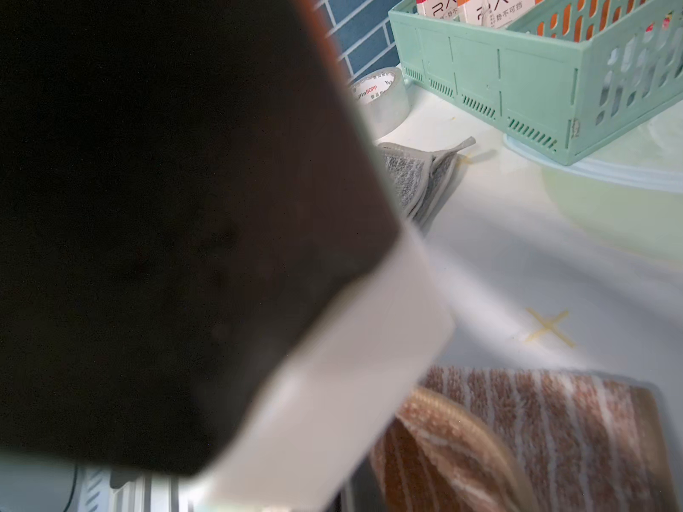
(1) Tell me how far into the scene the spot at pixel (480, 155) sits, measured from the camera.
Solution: 29.9 centimetres
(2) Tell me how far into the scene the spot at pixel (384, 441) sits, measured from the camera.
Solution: 17.3 centimetres
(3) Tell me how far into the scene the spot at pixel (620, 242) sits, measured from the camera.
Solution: 19.8 centimetres
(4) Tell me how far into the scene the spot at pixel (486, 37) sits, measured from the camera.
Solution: 26.8 centimetres
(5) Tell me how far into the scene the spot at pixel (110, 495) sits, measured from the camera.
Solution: 24.9 centimetres
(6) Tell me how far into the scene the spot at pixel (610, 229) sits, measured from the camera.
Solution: 20.6 centimetres
